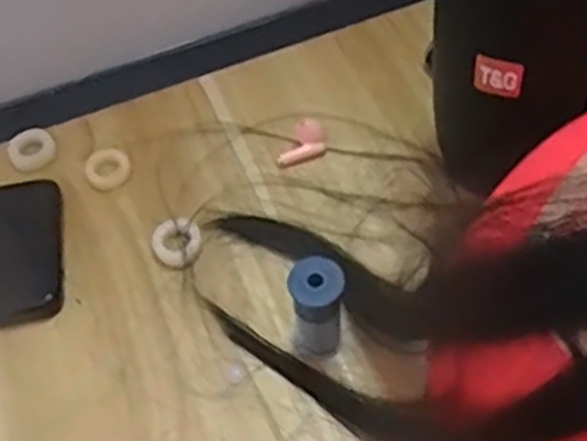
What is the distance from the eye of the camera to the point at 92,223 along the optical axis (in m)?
0.422

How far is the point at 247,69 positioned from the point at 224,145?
0.059 metres

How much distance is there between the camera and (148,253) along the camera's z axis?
0.407 meters

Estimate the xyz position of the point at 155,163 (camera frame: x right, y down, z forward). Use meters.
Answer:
(-0.073, -0.031, 0.443)

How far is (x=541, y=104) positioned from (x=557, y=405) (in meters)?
0.143

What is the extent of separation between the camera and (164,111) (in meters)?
0.460

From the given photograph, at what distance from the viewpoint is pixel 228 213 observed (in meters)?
0.417

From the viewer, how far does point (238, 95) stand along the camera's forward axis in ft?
1.509

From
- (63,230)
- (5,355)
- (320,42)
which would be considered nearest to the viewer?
(5,355)

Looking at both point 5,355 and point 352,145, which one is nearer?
point 5,355

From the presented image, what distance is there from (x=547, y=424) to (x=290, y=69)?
26.3 cm

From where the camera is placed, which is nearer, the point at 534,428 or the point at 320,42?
the point at 534,428

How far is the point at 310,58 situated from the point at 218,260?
0.471ft

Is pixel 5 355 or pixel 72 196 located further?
pixel 72 196

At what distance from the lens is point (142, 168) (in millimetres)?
440

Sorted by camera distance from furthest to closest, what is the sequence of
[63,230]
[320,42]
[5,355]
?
1. [320,42]
2. [63,230]
3. [5,355]

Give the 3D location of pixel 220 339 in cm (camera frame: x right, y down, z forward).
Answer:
(-3.3, 5.3, 38.1)

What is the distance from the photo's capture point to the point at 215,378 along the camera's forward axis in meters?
0.368

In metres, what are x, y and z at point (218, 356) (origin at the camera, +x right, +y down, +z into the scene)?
(-0.033, 0.059, 0.375)

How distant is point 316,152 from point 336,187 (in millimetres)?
23

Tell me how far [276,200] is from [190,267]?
58mm

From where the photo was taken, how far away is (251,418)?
0.357 meters

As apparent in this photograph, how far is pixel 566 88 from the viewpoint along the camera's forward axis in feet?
1.171
